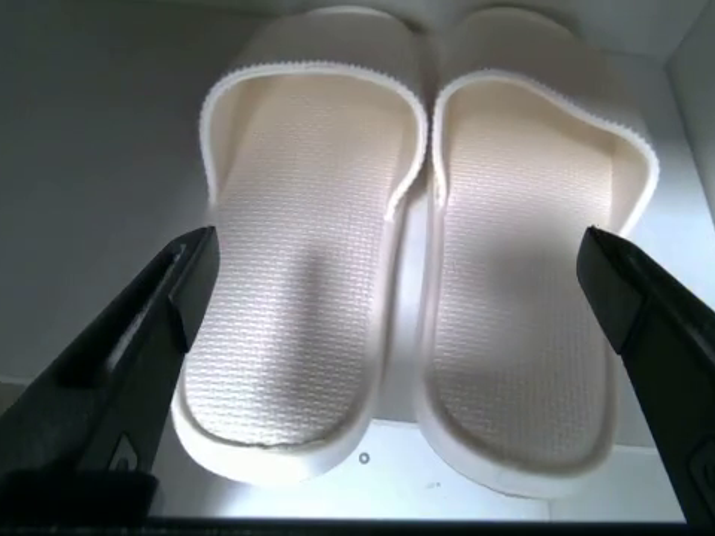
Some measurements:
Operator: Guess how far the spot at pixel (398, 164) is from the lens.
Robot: ~20.8 centimetres
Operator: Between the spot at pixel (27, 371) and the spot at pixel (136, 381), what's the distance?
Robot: ~14.1 centimetres
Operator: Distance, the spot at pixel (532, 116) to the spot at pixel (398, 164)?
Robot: ~6.2 centimetres
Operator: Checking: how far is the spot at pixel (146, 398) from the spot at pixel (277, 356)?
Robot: ~8.7 centimetres
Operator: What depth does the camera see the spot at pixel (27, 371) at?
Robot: ~18.8 centimetres
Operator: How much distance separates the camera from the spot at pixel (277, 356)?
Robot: ~17.3 centimetres
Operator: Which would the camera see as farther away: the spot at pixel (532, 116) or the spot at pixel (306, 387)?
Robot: The spot at pixel (532, 116)
